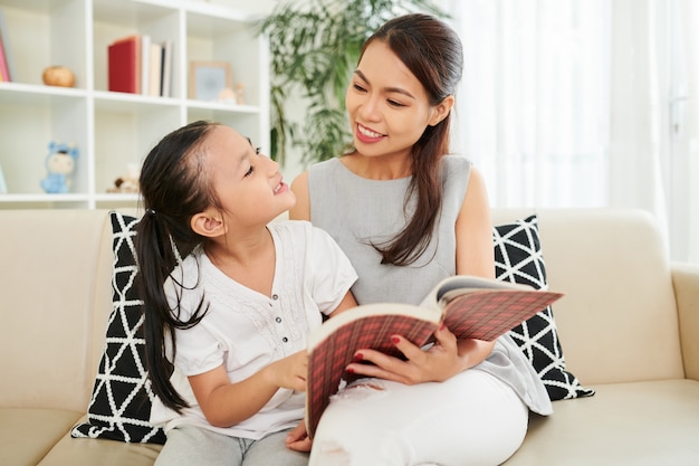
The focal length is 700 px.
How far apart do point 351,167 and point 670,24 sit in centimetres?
169

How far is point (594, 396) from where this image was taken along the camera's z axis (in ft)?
5.36

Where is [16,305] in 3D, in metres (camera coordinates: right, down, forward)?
(-0.80, 0.17, 1.68)

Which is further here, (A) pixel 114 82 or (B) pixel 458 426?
(A) pixel 114 82

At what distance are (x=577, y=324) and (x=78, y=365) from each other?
1222mm

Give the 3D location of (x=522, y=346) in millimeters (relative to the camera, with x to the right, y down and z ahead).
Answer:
(396, 262, 1616)

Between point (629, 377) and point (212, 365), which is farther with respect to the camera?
point (629, 377)

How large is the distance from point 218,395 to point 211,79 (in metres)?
2.45

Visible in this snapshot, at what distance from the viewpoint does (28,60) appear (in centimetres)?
307

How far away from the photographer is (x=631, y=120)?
2.77 metres

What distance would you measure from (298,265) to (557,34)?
217 cm

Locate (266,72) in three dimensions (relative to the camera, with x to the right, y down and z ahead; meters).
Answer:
(-0.40, -0.78, 3.41)

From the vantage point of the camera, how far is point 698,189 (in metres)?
2.58

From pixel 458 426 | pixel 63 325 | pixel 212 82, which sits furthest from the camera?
pixel 212 82

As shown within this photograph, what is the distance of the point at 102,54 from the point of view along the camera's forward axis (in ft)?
10.7

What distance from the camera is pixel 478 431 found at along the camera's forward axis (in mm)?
1149

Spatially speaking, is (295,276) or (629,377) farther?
(629,377)

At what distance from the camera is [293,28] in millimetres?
3562

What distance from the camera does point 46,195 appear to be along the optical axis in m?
2.80

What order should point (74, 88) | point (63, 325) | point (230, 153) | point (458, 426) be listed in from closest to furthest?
point (458, 426), point (230, 153), point (63, 325), point (74, 88)

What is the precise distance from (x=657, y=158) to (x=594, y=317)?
1.19 m

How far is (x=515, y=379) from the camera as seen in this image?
52.4 inches

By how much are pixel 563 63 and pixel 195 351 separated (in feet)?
7.76
